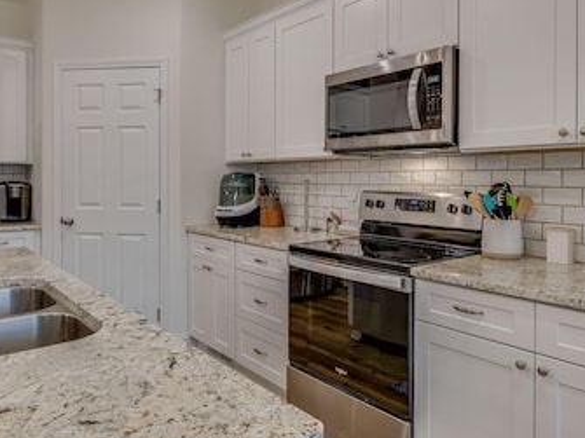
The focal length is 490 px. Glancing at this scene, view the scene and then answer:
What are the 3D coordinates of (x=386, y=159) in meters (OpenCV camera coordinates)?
(0.53, -0.34, 2.81)

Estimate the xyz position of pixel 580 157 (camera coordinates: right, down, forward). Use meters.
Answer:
(1.16, -0.25, 2.05)

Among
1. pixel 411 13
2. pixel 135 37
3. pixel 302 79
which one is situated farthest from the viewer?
pixel 135 37

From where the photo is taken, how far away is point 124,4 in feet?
11.1

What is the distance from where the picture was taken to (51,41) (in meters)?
3.39

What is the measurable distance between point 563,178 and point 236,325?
1.91 meters

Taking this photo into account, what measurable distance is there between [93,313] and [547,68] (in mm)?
1763

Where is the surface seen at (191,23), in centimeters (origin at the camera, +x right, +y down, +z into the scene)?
(-73, -140, 341)

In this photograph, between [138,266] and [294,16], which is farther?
[138,266]

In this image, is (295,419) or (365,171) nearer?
(295,419)

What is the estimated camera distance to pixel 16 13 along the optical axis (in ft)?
12.8

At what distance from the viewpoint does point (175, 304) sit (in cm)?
350

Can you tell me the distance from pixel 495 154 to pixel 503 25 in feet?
2.00

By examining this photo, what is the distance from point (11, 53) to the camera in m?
3.62

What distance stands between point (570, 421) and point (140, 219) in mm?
2757

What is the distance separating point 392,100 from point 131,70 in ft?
6.55

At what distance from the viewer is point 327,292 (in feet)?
7.64

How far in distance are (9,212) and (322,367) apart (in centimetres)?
267

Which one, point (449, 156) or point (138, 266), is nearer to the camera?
point (449, 156)

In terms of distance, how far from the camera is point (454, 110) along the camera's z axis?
212cm

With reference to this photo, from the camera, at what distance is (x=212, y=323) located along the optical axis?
129 inches

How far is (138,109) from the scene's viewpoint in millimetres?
3422

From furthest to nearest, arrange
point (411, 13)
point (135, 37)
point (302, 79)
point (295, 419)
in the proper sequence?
1. point (135, 37)
2. point (302, 79)
3. point (411, 13)
4. point (295, 419)
